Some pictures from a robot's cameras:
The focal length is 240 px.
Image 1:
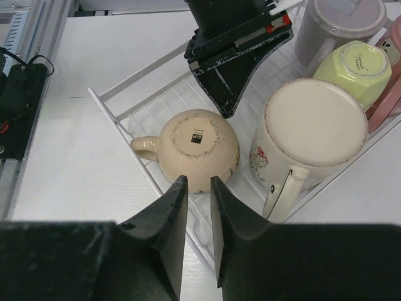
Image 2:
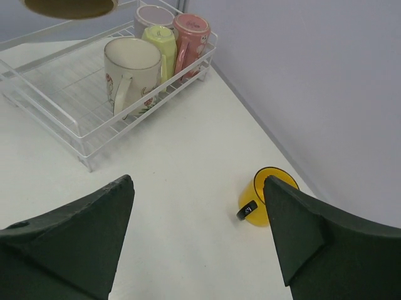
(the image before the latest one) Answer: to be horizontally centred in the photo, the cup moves left.
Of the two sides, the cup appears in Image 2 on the left.
